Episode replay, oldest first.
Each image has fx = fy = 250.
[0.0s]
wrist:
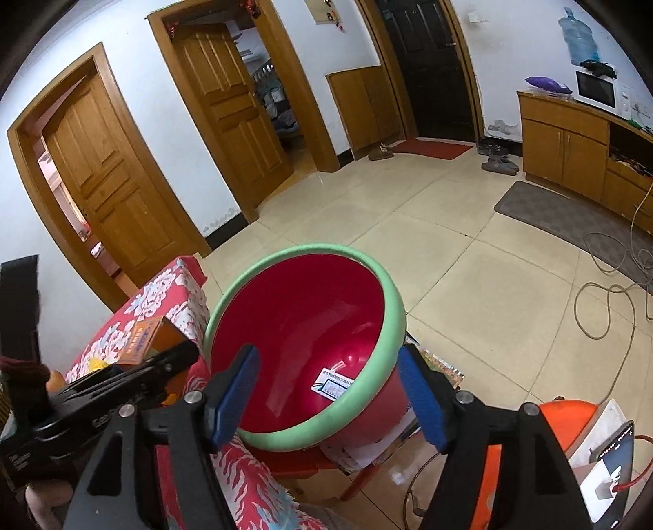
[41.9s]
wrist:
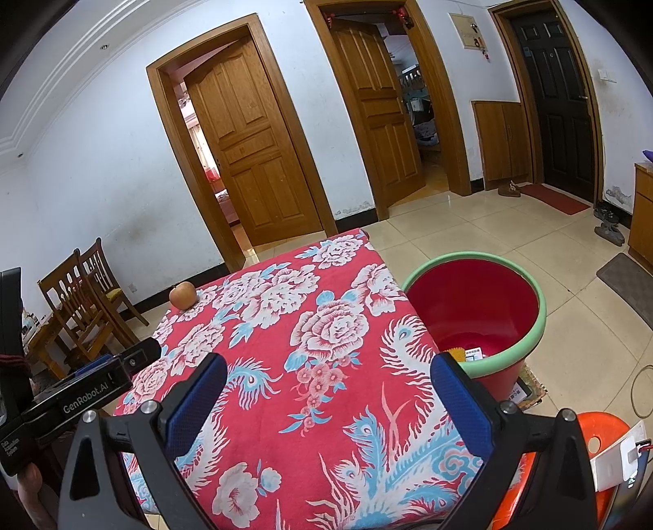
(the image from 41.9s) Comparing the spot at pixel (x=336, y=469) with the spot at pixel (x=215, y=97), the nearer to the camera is the spot at pixel (x=336, y=469).
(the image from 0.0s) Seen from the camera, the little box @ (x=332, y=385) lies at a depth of 42cm.
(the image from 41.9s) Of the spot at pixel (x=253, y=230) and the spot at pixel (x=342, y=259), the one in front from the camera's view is the spot at pixel (x=342, y=259).
